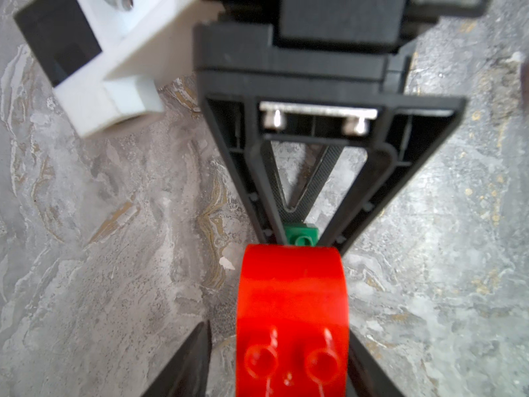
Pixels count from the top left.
Q1. Work out whether, in its camera frame, the gripper shifts up or down to point straight at the top red brick.
A1. up

Q2. distance left right from fingers to the top red brick? [m] Count right as positive.
A2. +0.006

